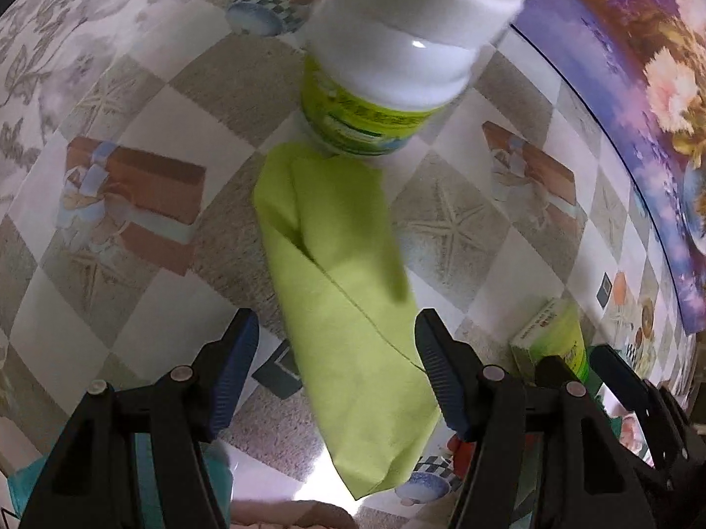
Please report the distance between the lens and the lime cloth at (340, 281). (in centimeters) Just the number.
12.8
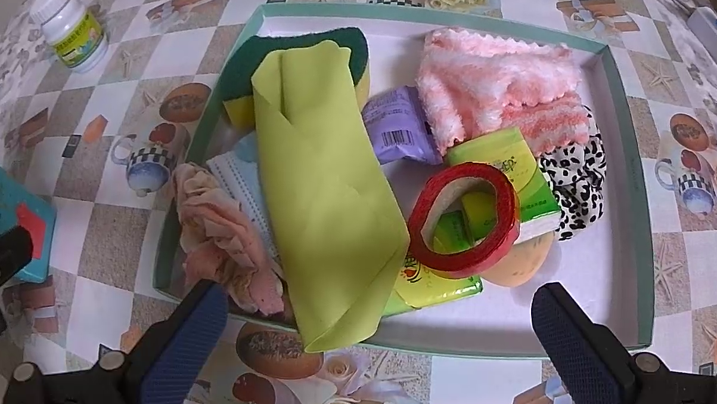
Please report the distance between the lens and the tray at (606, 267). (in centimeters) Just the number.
20.0
